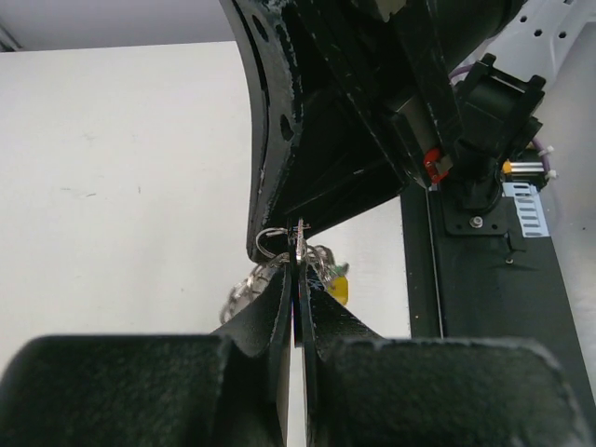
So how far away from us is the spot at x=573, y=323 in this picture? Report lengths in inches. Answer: That's 14.6in.
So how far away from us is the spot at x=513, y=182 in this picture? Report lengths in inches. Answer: That's 17.6in.
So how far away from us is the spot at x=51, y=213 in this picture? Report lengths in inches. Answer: That's 19.1in.
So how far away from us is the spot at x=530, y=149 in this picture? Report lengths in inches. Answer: That's 18.2in.
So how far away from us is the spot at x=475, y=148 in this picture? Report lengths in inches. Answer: That's 14.4in.
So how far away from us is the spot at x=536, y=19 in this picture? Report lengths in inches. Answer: That's 12.4in.
